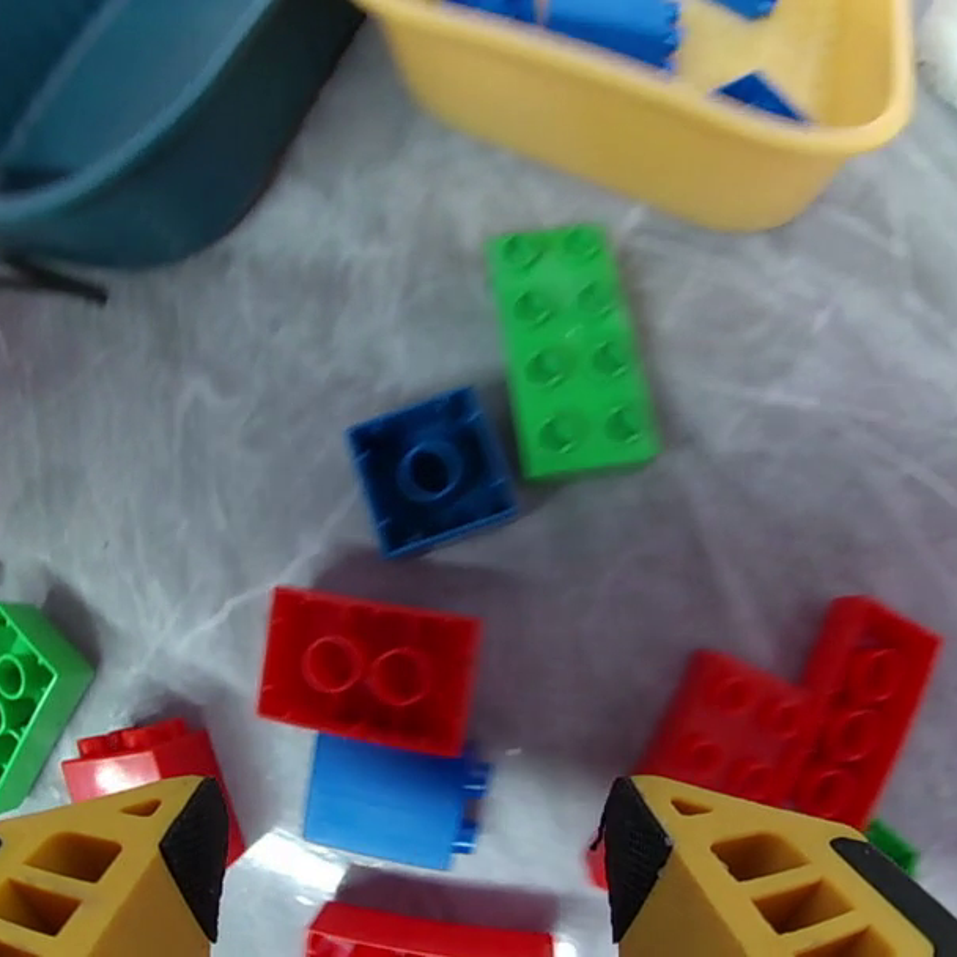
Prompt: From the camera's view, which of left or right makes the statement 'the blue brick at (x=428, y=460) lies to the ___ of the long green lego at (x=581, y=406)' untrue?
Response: right

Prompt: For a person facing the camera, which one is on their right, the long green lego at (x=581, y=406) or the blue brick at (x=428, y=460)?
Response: the blue brick

